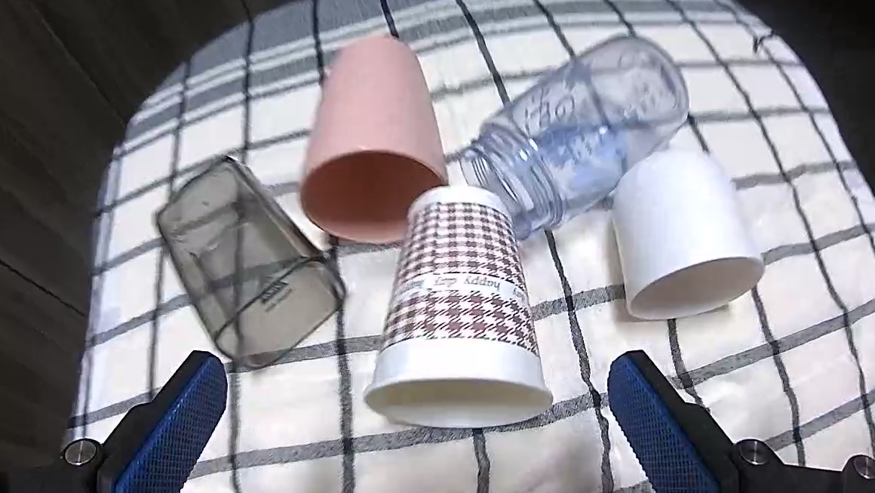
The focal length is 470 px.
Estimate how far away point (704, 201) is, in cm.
17.1
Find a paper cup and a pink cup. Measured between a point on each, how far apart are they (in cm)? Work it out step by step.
Paper cup: at (458, 359), depth ≈ 14.9 cm
Pink cup: at (374, 152), depth ≈ 20.1 cm
Gap in the image plane ≈ 8.3 cm
Depth gap = 20.1 - 14.9 = 5.2 cm
Total distance = sqrt(gap in the image plane^2 + depth gap^2) = sqrt(8.3^2 + 5.2^2) = 9.8 cm
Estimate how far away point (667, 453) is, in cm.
7.6
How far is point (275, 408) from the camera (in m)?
0.216
